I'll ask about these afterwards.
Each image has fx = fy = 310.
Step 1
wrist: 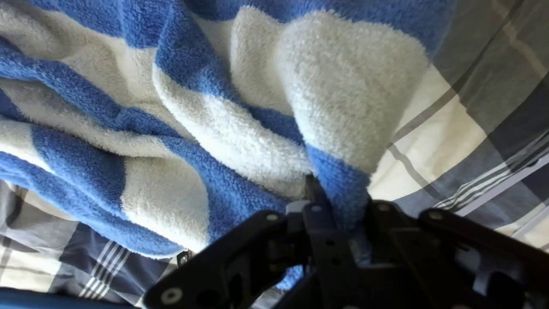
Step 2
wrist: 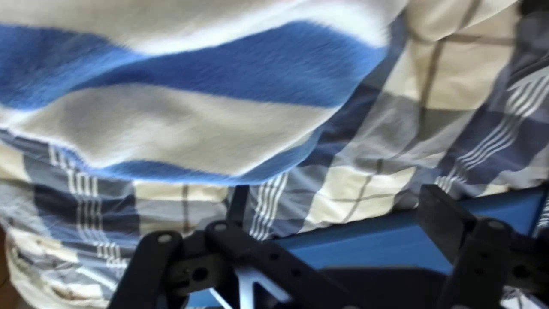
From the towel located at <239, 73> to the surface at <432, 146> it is 29.6 cm.
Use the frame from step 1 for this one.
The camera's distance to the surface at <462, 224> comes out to 11.5 cm.
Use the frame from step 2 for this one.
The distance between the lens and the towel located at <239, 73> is 24.3 cm.
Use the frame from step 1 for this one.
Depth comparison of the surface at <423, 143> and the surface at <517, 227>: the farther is the surface at <517, 227>.
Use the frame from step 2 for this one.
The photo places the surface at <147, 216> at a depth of 54.6 cm.
